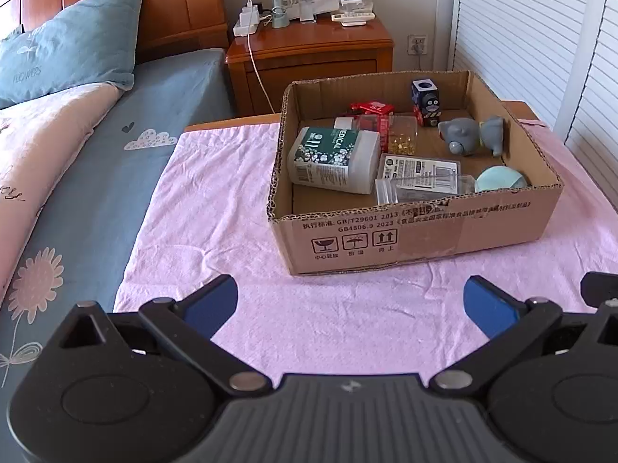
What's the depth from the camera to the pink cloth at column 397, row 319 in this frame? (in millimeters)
Depth: 271 mm.
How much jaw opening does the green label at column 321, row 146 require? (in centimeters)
Just about 5.3 cm.
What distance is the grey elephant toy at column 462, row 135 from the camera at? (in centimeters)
Roughly 35.3 cm.
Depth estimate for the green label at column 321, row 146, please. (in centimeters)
33.8 cm from the camera.
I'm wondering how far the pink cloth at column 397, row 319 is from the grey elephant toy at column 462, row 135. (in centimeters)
That's roughly 20.1 cm.
